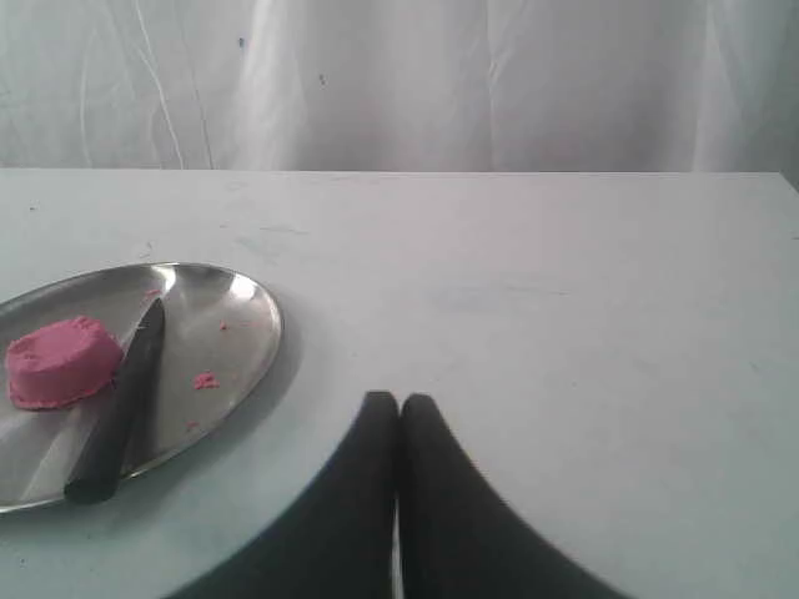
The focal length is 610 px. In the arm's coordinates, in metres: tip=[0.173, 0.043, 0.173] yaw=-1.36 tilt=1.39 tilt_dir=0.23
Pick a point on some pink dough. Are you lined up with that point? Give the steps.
Pink dough: at (63, 361)
Spot straight below the gripper: below the image
Offset right in the image ≈ -0.236 m
Offset up in the image ≈ 0.239 m
Image right, in the arm's axes = (cos(yaw), sin(yaw)) = (cos(-1.36), sin(-1.36)) = (0.209, -0.978)
Image up, in the arm's axes = (-sin(yaw), cos(yaw)) = (0.978, 0.209)
Move = offset right × image right + offset up × image up = -0.236 × (0.209, -0.978) + 0.239 × (0.978, 0.209) = (0.184, 0.281) m
Goal = tip + move = (0.173, 0.043) + (0.184, 0.281) = (0.357, 0.324) m
Distance to move = √(0.184² + 0.281²) = 0.336 m
Lined up (within 0.02 m)? 0.336 ≥ 0.02, so no
